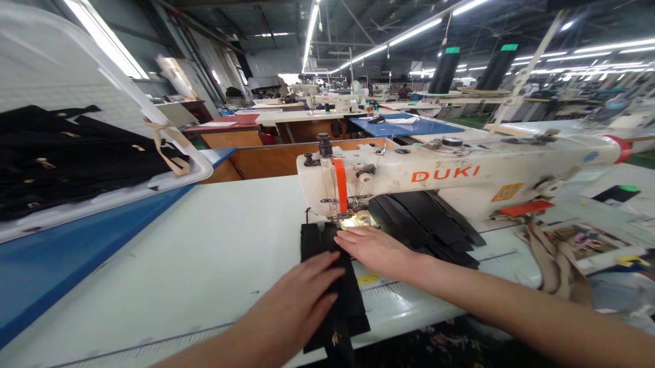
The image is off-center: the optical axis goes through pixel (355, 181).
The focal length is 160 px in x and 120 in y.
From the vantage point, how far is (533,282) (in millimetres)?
256

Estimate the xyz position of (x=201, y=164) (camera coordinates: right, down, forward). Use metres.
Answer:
(-0.462, -0.068, 0.493)

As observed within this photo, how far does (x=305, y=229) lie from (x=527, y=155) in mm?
413

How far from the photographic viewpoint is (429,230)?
31.5 centimetres

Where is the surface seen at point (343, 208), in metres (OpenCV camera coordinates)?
(-0.016, 0.045, 0.203)

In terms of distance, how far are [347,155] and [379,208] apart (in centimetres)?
22.8

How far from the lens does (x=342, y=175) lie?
16.9cm

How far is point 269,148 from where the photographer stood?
0.961 meters

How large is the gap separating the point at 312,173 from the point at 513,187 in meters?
0.347

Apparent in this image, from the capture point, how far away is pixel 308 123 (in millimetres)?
2207

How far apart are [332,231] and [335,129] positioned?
66.48 inches

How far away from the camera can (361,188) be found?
0.733ft

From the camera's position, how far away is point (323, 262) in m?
0.241

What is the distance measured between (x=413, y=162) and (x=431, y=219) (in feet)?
0.657

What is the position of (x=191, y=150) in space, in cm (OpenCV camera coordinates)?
(-46.5, -11.5, 46.5)

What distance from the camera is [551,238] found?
33.2 cm

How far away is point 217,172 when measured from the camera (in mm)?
867
